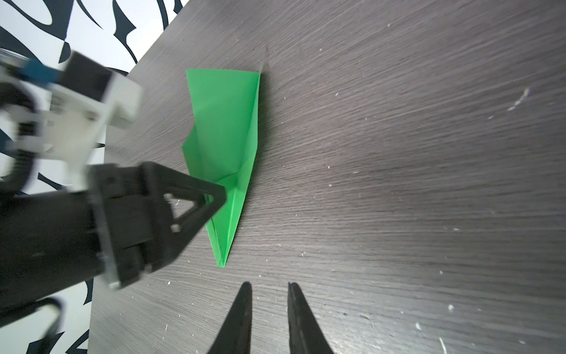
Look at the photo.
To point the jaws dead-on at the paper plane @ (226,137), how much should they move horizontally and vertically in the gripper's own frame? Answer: left 0.045 m; up 0.029 m
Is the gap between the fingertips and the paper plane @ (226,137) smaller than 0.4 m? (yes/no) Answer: yes
